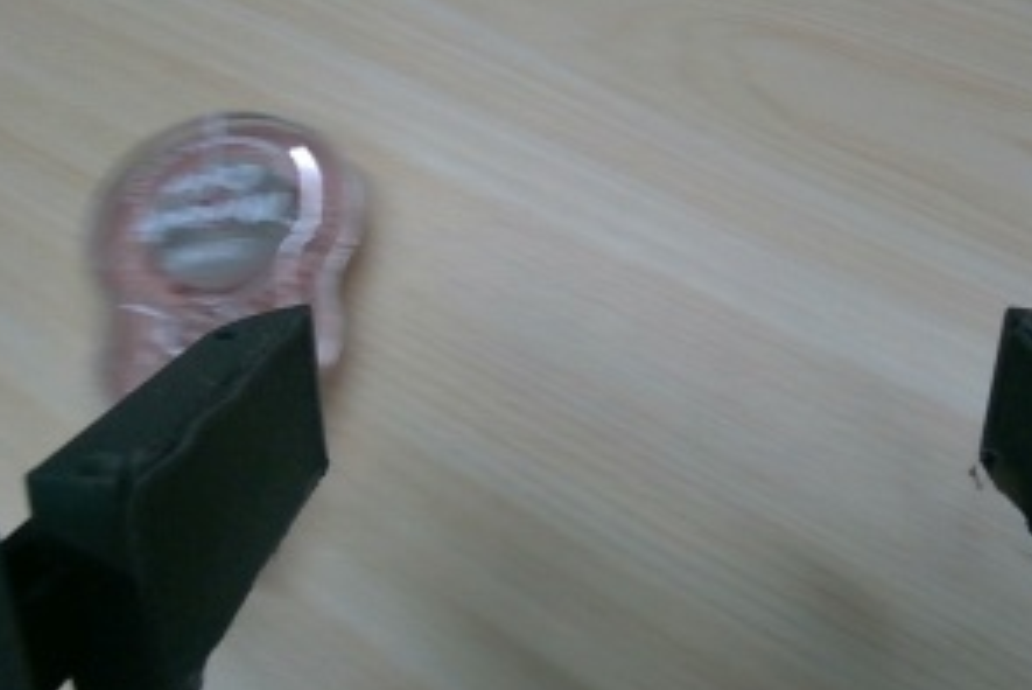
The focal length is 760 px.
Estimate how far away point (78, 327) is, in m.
0.147
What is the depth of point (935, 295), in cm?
14.6
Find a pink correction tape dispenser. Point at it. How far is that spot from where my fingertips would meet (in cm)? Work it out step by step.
Where the fingertips would meet: at (646, 331), depth: about 11.2 cm
Pink correction tape dispenser: at (229, 211), depth: about 16.2 cm
Ahead = object depth - fingertip depth = 16.2 - 11.2 = 5.0 cm
Right of the fingertips: about -8.5 cm
Down from the fingertips: about -2.2 cm
Straight-line distance = sqrt(ahead^2 + right^2 + down^2) = sqrt(5.0^2 + (-8.5)^2 + (-2.2)^2) = 10.1 cm
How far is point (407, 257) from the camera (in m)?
0.154
